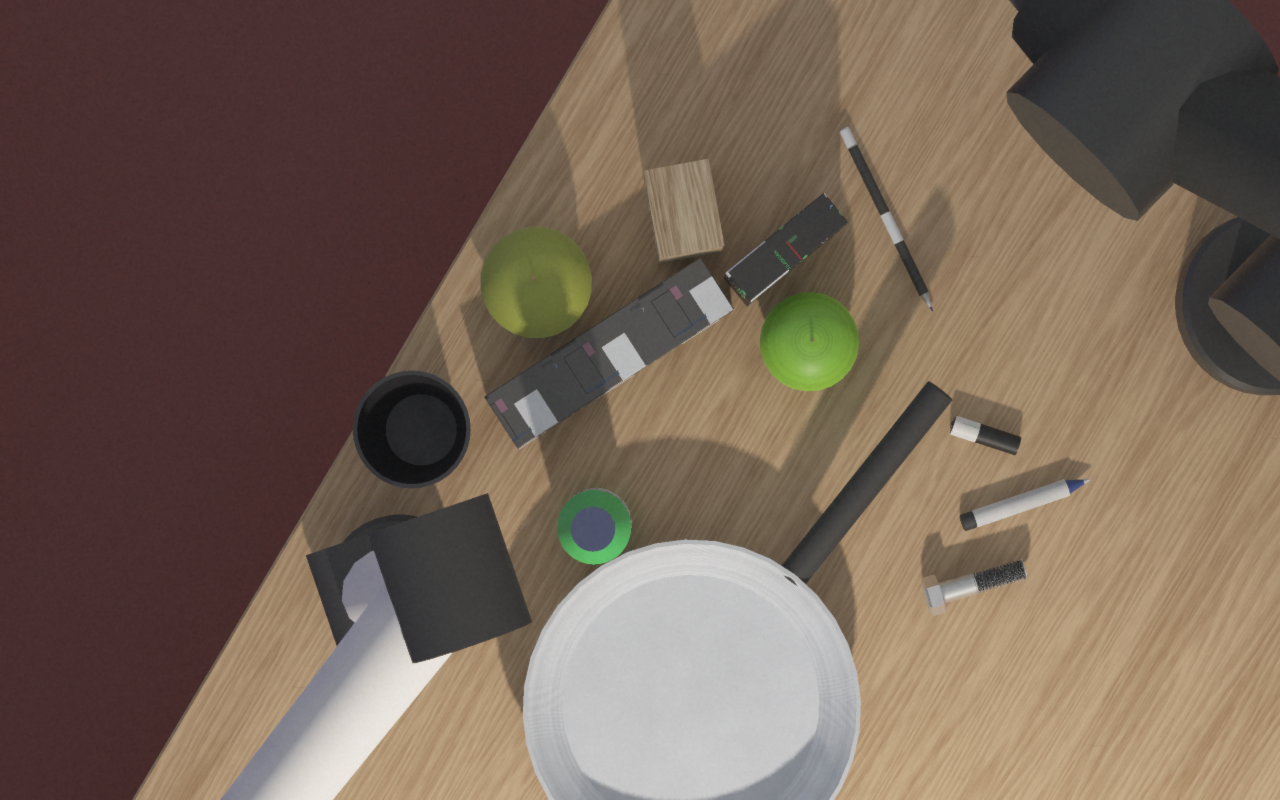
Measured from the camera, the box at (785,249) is 6.4 feet away.
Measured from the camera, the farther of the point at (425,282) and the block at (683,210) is the point at (425,282).
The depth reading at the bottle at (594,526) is 6.1 feet.
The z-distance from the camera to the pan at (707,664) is 6.6 feet.
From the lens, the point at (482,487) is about 6.6 feet away.
